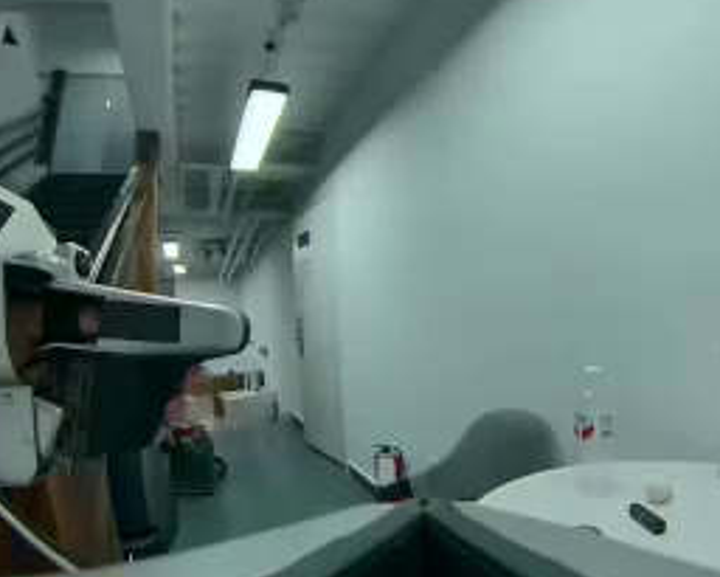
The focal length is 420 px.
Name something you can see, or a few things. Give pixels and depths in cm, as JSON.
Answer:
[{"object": "dark tube", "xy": [648, 519], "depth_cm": 49.3}]

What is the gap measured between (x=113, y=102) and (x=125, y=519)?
4.333 m

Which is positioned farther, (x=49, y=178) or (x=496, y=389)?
(x=49, y=178)

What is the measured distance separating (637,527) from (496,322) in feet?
2.966

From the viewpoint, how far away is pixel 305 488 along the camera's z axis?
2.758m

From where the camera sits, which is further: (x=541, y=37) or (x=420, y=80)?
(x=420, y=80)

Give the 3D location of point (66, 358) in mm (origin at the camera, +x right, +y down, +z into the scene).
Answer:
(-155, 36, 205)

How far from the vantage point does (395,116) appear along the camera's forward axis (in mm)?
2118

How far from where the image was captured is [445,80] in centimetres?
166.1

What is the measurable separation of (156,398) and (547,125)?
4.083ft

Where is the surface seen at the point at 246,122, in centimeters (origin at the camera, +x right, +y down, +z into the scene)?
(-69.7, -98.6, 246.7)

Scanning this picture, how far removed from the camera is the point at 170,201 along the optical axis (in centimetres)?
421.6

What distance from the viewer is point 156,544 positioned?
5.870 feet

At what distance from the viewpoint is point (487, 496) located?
28.10 inches

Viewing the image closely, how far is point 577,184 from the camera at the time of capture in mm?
1035

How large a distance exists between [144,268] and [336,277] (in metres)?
1.248

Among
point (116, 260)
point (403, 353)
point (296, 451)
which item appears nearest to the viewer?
point (116, 260)

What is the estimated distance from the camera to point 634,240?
87.5 centimetres
